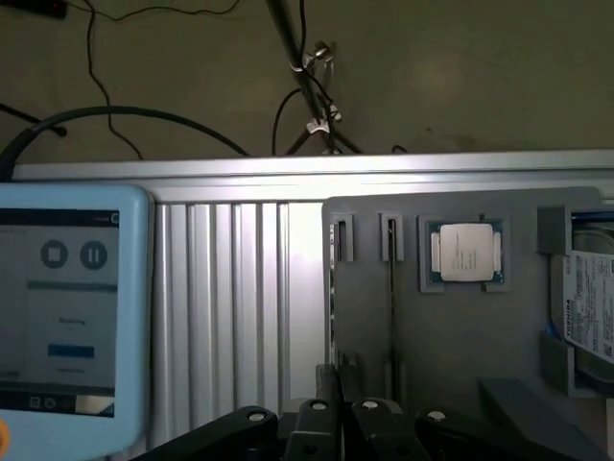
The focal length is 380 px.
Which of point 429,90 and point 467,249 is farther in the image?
point 429,90

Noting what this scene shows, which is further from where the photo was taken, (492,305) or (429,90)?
(429,90)

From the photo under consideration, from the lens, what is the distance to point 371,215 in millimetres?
294

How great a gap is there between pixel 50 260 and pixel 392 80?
106.9 centimetres

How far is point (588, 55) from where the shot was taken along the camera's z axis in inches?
42.31

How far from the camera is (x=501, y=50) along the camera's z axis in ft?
3.613

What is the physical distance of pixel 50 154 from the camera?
4.101 feet

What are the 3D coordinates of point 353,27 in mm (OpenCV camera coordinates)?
(144, -633, 1145)

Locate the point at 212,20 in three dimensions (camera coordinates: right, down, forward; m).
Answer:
(-0.300, -0.685, 1.197)

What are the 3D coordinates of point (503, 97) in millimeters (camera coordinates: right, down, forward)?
(578, -403, 1098)

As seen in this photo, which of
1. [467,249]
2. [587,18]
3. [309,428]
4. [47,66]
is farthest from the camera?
[47,66]

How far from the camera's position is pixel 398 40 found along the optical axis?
113.2 centimetres

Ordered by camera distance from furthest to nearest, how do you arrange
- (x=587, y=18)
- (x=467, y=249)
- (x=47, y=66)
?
(x=47, y=66) > (x=587, y=18) > (x=467, y=249)

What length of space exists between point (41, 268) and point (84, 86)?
46.88 inches

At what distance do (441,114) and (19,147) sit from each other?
1.059 meters

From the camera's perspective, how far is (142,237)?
0.295m

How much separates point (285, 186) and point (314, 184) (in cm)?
2.4

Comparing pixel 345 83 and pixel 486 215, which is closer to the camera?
pixel 486 215

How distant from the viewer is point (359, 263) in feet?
0.967

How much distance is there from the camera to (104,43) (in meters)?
1.239

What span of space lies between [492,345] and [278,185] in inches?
8.20

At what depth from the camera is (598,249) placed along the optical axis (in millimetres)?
221

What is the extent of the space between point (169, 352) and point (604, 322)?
313 mm
